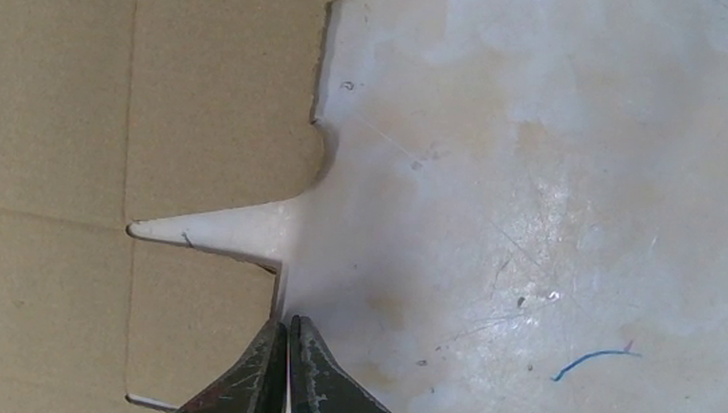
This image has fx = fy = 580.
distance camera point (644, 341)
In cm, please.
14.6
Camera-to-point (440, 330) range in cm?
14.7
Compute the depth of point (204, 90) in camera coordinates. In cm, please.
13.8
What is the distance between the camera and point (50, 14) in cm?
13.6
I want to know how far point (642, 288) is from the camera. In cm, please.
14.3
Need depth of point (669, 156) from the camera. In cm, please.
13.7
